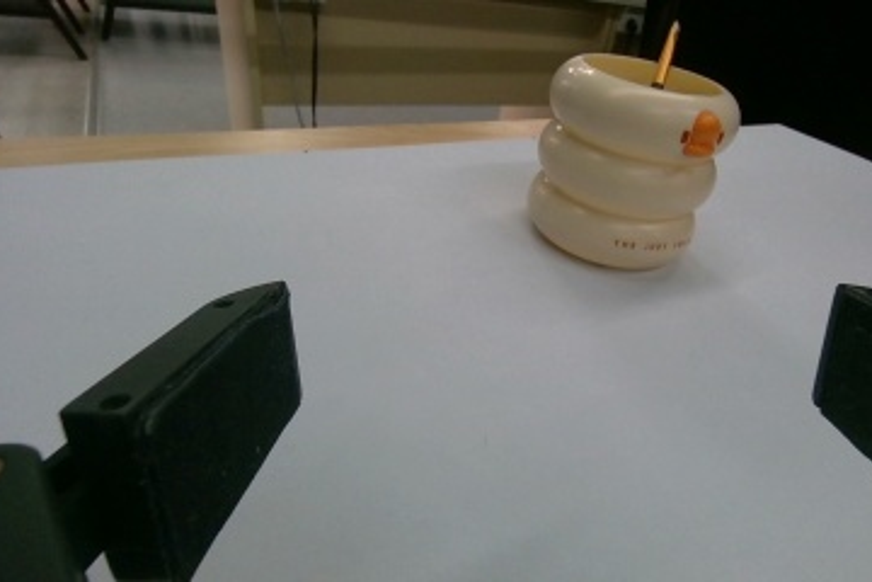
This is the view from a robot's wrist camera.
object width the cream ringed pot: 3.7 inches.
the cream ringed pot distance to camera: 10.4 inches.
